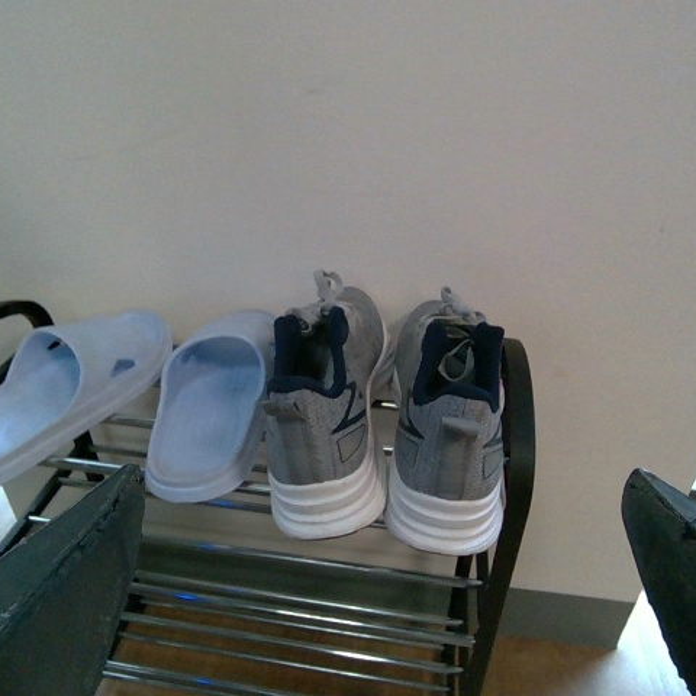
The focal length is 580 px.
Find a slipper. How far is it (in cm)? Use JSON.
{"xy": [106, 370], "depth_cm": 51.0}
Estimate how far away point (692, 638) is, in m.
0.082
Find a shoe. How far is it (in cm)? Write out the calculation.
Pixel: (444, 508)
Edges: (398, 419), (501, 424)
Span in the image = √((501 - 398)² + (424 - 419)²) = 103 px
Real span ≈ 7.0 cm
Depth = focal length × real span / span in the image = 580 × 7.0 / 103 = 39.4 cm
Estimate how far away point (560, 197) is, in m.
0.504
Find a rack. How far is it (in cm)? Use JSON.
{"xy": [193, 645], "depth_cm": 81.8}
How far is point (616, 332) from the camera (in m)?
0.556
